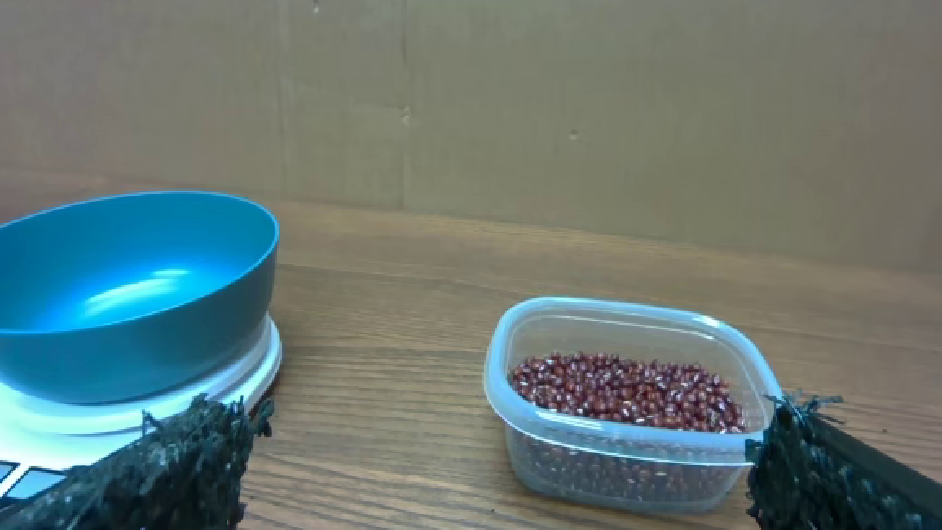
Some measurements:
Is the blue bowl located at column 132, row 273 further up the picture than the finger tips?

Yes.

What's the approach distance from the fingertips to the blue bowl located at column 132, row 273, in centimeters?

Something like 25.6 centimeters.

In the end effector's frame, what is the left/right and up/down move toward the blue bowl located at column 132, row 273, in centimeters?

The sideways and vertical offset from the gripper's axis to the blue bowl located at column 132, row 273 is 27.1 centimeters to the left and 10.8 centimeters down.

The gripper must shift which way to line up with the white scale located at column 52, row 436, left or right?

That's left.

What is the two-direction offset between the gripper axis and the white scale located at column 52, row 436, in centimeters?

The gripper should go 24.0 centimeters to the left and 13.8 centimeters down.

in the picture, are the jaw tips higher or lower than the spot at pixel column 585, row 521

The jaw tips are higher in the picture.

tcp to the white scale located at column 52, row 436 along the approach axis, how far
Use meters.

Around 0.133 meters forward.

